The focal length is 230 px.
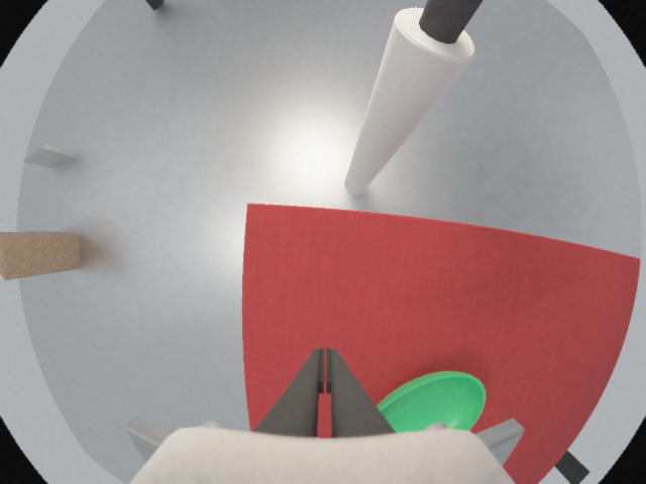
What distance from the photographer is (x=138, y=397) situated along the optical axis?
978 millimetres

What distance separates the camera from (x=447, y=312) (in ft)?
0.539

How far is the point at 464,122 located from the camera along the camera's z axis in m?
0.879

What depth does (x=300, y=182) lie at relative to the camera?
0.908m

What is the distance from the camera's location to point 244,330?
169 millimetres

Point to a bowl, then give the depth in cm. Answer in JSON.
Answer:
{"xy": [435, 402], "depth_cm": 16.3}

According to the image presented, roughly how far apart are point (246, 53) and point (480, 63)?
1400mm

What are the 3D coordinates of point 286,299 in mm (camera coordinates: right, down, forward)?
(-28, 44, 167)

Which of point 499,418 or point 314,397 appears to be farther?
point 499,418

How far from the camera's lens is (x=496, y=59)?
0.850 metres

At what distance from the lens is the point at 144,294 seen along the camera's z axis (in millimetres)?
944

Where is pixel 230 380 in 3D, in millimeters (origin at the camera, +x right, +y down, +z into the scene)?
(-470, 706, 946)

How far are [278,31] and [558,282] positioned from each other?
1.528 m

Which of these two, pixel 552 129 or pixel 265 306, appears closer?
pixel 265 306

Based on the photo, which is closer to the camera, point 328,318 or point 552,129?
point 328,318

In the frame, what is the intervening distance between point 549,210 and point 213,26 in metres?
2.411

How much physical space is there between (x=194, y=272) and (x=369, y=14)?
1.755 m

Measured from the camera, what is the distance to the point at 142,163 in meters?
0.922
